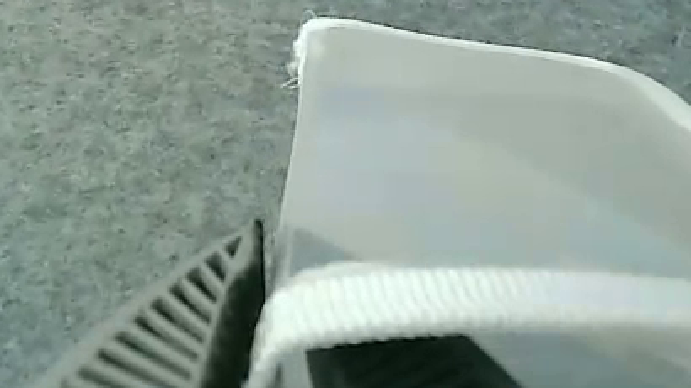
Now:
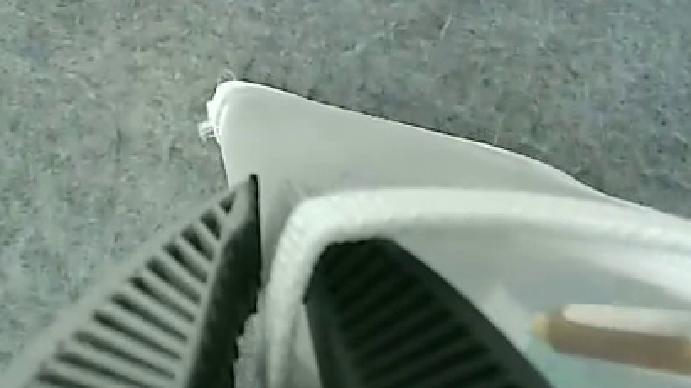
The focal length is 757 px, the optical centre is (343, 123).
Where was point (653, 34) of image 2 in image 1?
out of view
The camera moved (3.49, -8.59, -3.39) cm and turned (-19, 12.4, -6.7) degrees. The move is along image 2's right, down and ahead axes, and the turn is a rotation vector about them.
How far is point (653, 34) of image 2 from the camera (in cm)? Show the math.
Same point in image 1: out of view, so can't triangulate
Estimated depth ≈ 37.7 cm
